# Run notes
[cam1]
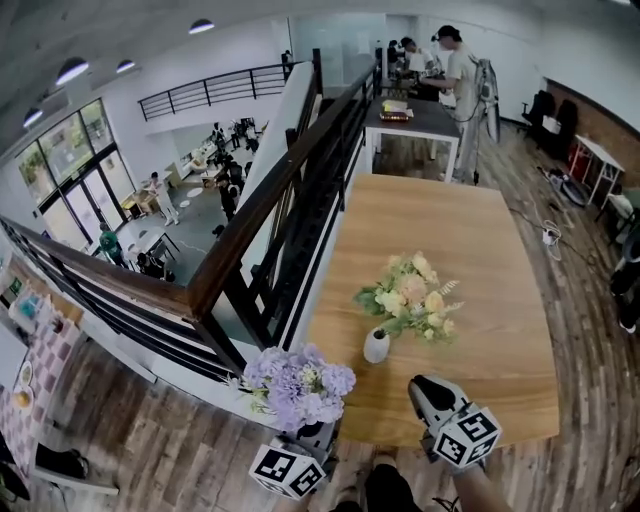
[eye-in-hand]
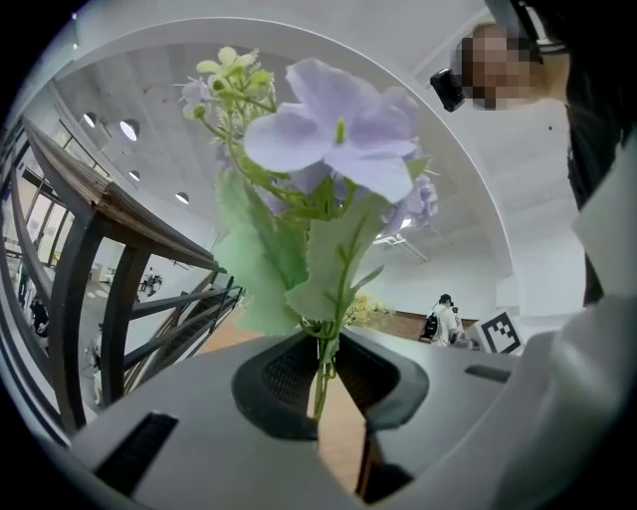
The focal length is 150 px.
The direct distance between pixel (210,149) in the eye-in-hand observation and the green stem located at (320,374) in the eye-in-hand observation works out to 4.524 m.
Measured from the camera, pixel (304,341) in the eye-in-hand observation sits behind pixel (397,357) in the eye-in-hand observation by 0.024 m.
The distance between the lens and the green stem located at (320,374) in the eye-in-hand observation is 0.096 m.
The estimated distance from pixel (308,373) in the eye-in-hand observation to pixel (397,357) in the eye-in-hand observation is 0.066 m.
